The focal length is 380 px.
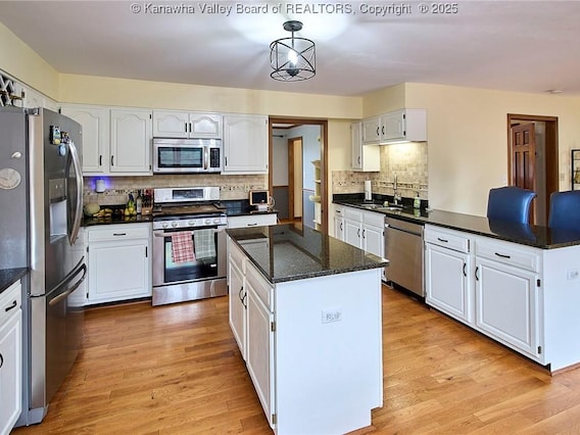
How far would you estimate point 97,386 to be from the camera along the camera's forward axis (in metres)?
2.46

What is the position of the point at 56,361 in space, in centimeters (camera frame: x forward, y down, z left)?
(229, 87, 141)

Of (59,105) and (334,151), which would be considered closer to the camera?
(59,105)

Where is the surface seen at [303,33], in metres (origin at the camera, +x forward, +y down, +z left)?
(2.83, -1.38, -0.10)

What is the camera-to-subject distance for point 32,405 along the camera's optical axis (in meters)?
2.07

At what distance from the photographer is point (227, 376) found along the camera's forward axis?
101 inches

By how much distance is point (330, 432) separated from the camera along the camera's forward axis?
1921 mm

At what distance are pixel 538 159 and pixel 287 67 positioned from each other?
514 centimetres

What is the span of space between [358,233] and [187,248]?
6.99ft

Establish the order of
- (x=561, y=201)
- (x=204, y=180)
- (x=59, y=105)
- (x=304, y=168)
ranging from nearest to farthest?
1. (x=561, y=201)
2. (x=59, y=105)
3. (x=204, y=180)
4. (x=304, y=168)

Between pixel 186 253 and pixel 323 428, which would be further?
pixel 186 253

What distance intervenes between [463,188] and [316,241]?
114 inches

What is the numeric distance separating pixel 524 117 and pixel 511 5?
324 centimetres

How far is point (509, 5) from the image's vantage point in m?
2.37

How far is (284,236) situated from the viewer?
2.77 meters

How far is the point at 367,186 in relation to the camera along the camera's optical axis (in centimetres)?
534

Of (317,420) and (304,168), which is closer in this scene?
(317,420)

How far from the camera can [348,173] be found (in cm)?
552

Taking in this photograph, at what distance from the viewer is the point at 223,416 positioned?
84.2 inches

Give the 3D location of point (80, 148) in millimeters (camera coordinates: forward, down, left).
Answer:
(2700, -492, 1496)

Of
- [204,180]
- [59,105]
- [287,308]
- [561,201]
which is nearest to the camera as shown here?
[287,308]

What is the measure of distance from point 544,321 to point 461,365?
0.61m

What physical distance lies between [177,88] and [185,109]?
25 cm
